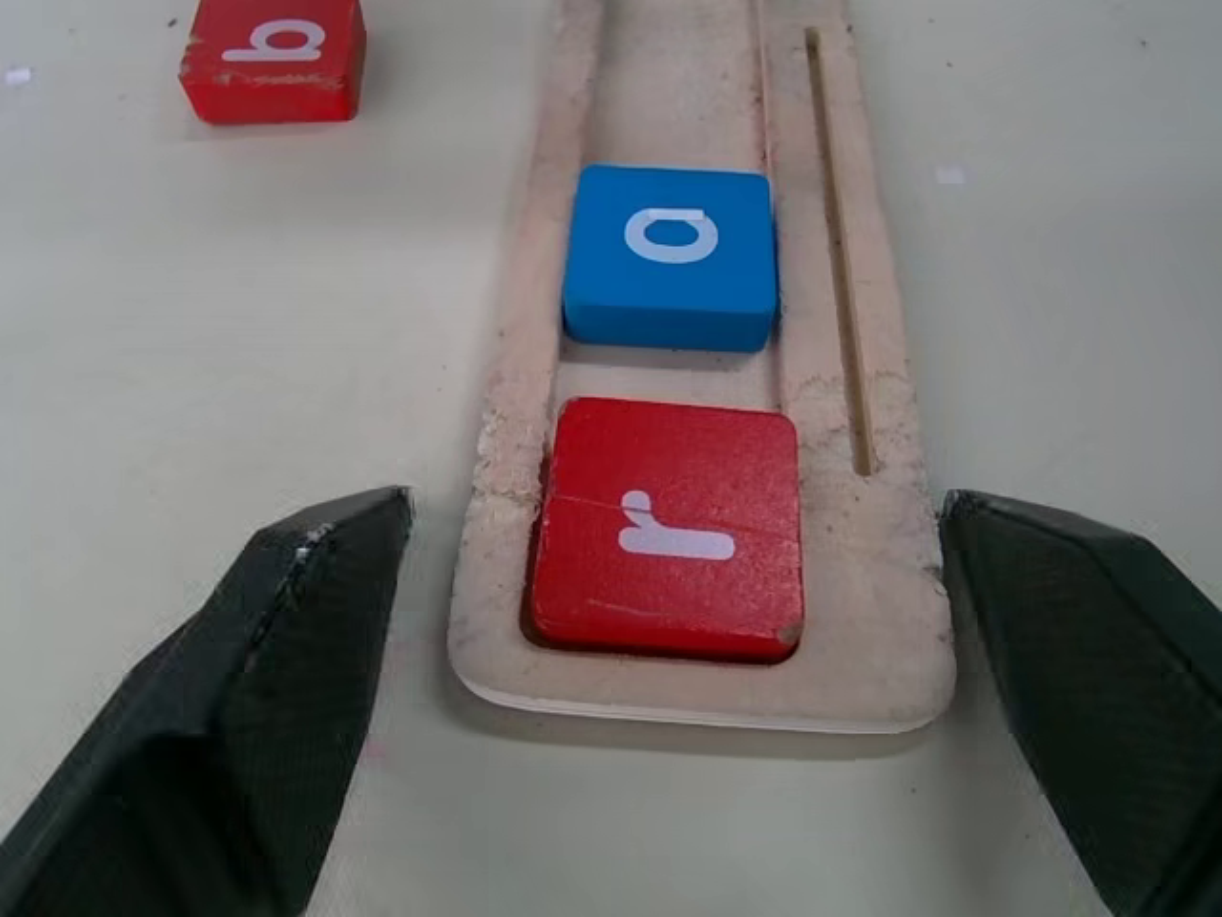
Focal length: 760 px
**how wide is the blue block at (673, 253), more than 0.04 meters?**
No

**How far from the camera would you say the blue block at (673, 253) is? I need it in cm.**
11.0 centimeters

